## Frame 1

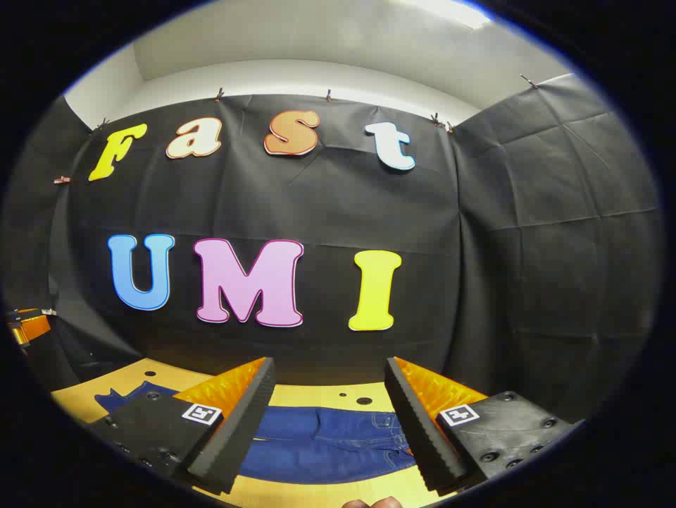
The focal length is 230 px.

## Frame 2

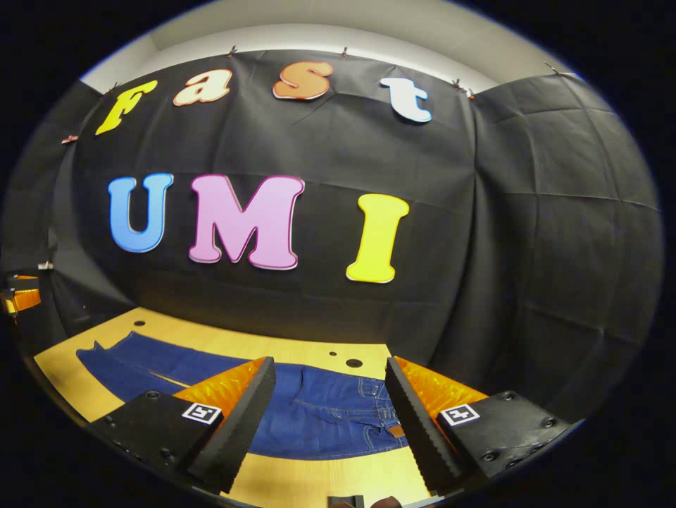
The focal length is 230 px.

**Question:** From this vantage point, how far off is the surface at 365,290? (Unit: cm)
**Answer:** The camera is 69.7 centimetres from the surface at 365,290.

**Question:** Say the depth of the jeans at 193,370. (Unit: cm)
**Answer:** Approximately 44.6 centimetres.

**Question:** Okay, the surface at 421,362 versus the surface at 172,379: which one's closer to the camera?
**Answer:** It looks like the surface at 172,379 is nearer.

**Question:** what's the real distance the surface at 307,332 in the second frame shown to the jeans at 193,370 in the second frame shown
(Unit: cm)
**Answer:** My estimate is 40.5 centimetres.

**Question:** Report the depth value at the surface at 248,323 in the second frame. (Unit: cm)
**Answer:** Roughly 69.9 centimetres from the viewpoint.

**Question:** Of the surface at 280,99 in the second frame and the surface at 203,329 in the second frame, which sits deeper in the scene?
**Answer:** The surface at 203,329 in the second frame is more distant.

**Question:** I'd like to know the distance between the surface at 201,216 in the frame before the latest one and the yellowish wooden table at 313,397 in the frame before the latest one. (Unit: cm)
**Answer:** Roughly 75.8 centimetres in a straight line.

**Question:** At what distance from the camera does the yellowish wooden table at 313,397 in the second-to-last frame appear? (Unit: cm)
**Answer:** Its depth is about 60.7 centimetres.

